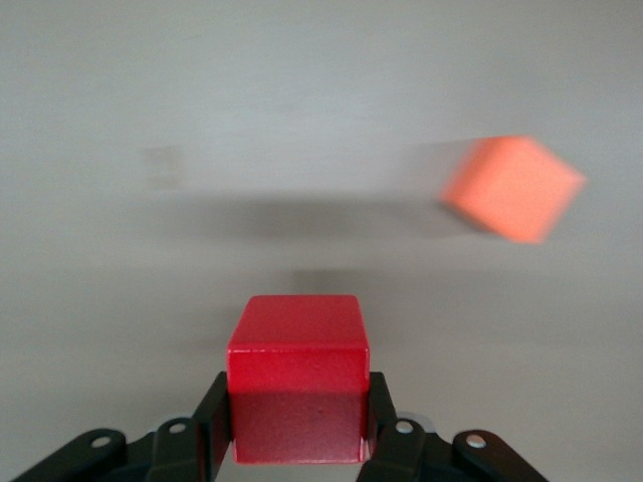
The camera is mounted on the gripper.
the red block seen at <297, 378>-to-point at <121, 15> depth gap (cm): 11
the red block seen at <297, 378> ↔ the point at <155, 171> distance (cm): 20
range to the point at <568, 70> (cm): 27
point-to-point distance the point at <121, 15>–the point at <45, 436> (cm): 31
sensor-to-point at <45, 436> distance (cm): 30
